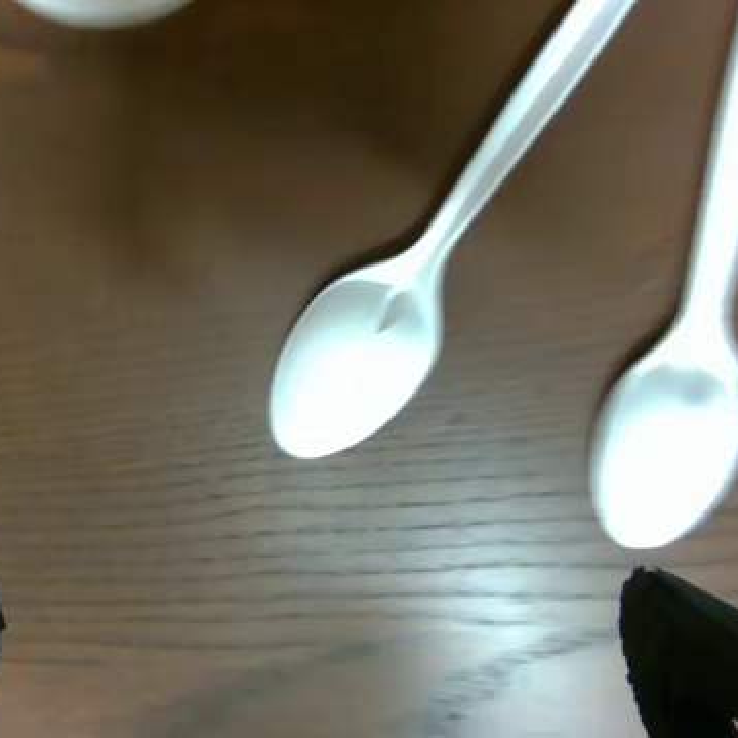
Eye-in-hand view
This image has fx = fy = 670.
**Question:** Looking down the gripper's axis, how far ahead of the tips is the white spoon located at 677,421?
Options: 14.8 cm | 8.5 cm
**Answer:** 8.5 cm

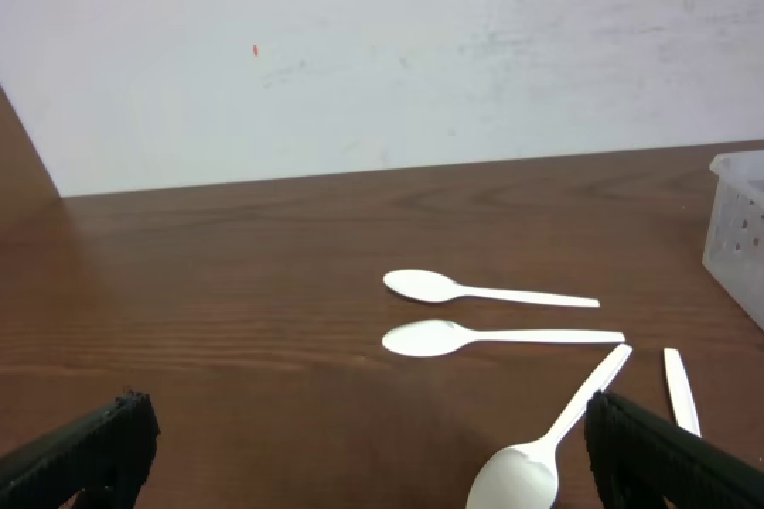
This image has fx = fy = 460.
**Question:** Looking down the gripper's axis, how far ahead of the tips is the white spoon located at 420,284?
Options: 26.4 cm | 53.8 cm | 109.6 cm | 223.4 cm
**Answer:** 26.4 cm

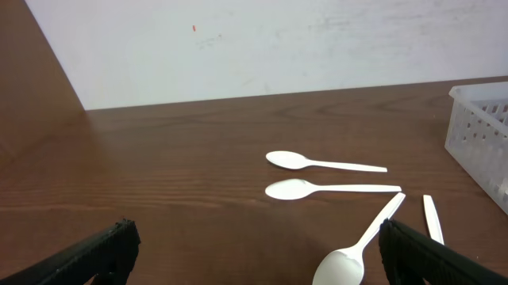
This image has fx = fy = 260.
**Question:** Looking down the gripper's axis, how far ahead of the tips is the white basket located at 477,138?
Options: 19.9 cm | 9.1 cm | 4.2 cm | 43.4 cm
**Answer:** 19.9 cm

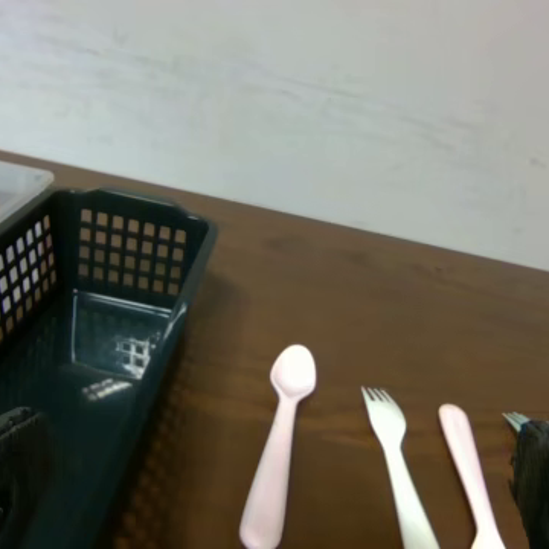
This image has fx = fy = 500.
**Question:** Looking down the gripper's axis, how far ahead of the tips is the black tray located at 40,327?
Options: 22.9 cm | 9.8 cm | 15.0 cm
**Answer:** 22.9 cm

